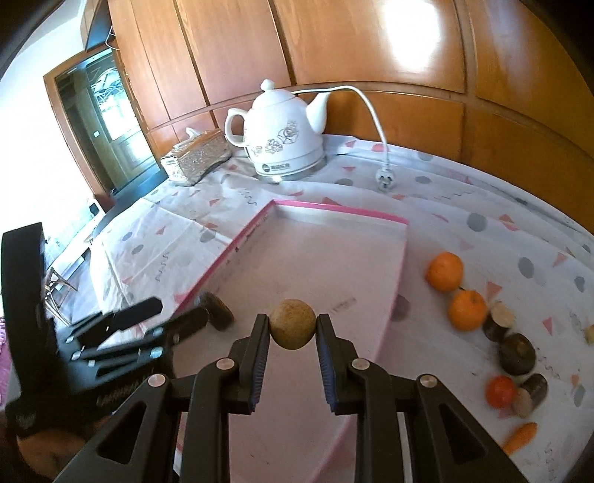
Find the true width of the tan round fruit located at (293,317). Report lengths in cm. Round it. About 2 cm.
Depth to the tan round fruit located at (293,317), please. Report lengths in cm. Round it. About 11 cm.
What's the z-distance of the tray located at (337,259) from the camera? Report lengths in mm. About 251 mm.
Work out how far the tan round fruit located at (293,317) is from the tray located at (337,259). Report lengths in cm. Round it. About 15 cm.
